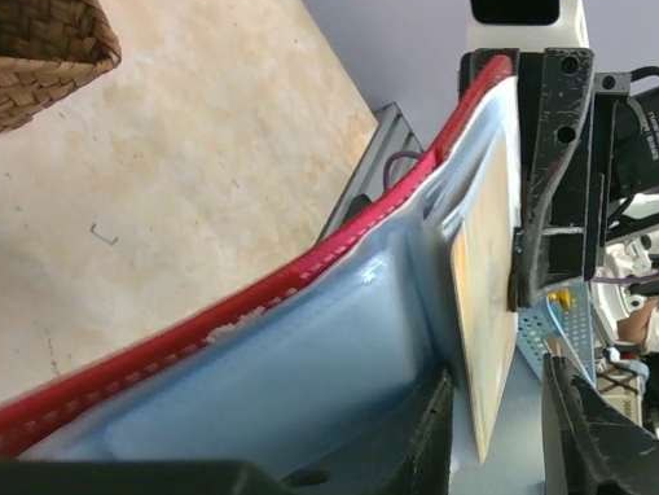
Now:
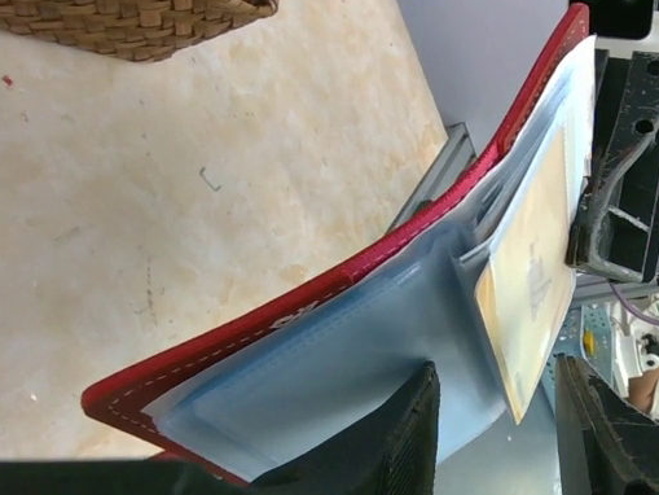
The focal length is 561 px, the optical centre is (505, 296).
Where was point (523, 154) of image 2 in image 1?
moved
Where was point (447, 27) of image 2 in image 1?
[357, 8]
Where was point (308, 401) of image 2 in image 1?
out of view
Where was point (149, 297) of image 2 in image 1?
[55, 368]
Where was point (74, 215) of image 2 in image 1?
out of view
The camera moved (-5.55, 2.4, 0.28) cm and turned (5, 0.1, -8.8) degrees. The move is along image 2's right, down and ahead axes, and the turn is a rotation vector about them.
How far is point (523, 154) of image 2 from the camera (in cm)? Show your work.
Match in image 1: it moved, so can't triangulate
Estimated depth ≈ 13.3 cm
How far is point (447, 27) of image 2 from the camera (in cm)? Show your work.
Match in image 1: (357, 8)
Lens distortion: small
Without the rotation = (357, 8) rotated by (-5, -0.1, 8.8) degrees = (402, 49)
Disparity in x = 402 - 447 = -45 px
Pixels from centre = 402 - 505 = -103 px
Depth = (focal length * move right - pixels from centre * move ahead) / disparity = (561 * (-5.55) - (-103) * 0.28) / (-45) = (-3113.55 - (-28.84)) / (-45) = -3084.71 / (-45) = 68.5 cm
